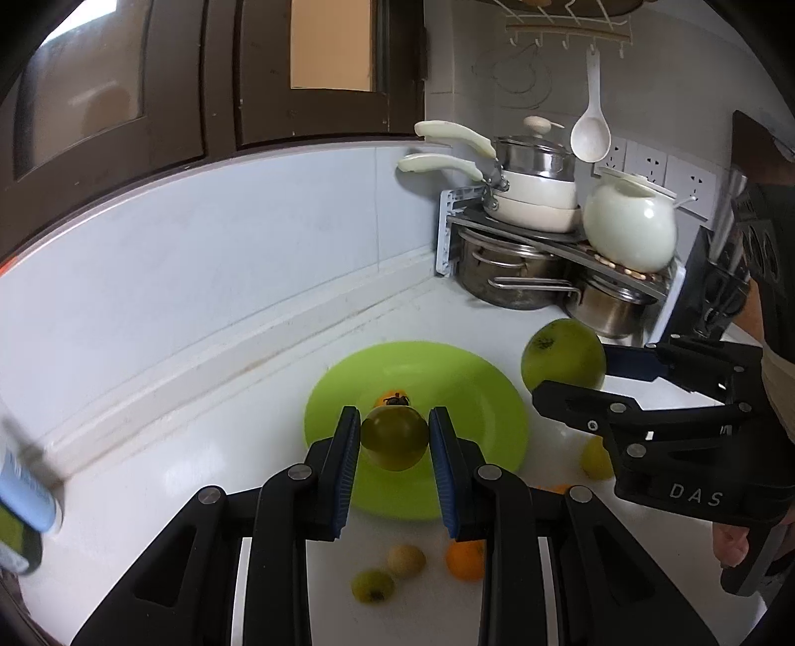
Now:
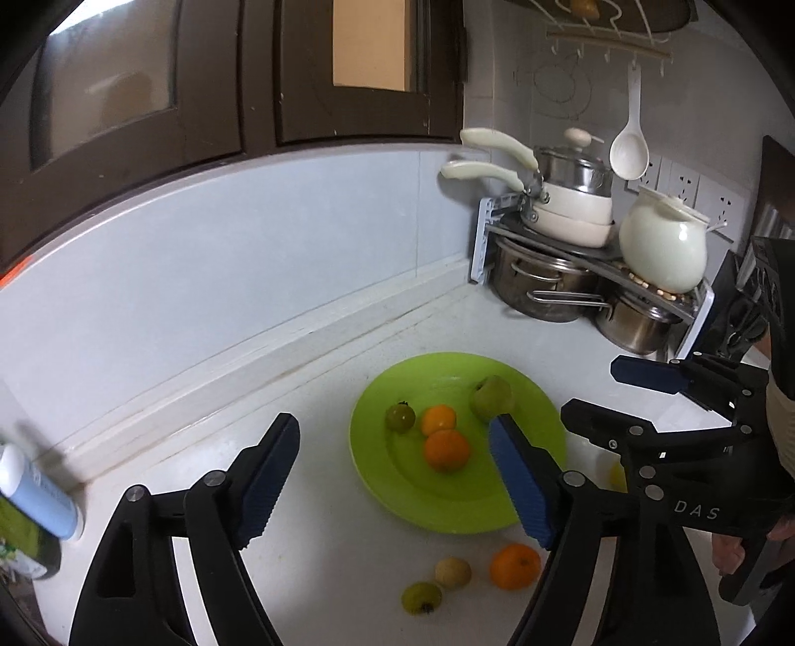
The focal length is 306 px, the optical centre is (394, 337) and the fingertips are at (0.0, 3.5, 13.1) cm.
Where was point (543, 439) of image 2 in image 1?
[503, 426]
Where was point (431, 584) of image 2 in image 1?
[383, 572]
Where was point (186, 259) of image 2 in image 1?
[154, 258]
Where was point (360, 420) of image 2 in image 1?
[317, 412]
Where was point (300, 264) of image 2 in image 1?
[262, 259]
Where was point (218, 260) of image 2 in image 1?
[184, 257]
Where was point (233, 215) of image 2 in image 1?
[195, 215]
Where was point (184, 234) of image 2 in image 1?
[151, 234]
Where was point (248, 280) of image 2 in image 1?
[212, 276]
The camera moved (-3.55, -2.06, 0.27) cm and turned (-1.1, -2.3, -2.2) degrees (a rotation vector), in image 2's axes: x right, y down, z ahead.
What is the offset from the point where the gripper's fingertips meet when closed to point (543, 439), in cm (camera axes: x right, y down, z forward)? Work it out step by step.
In image 1: (503, 426)
Lens distortion: too large to triangulate
Estimated depth ≈ 27.7 cm
Right of the camera ≈ 15.4 cm
Down from the camera ≈ 10.4 cm
Offset = (right, down, depth) − fingertips = (15.4, 10.4, 27.7) − (0.0, 3.5, 13.1) = (15.4, 6.9, 14.6) cm
Between the fingers? no
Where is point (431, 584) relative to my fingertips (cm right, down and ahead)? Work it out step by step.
In image 1: (383, 572)
Lens distortion: too large to triangulate
Estimated depth ≈ 16.9 cm
Right of the camera ≈ 2.8 cm
Down from the camera ≈ 18.1 cm
Offset = (right, down, depth) − fingertips = (2.8, 18.1, 16.9) − (0.0, 3.5, 13.1) = (2.8, 14.6, 3.8) cm
Between the fingers? no
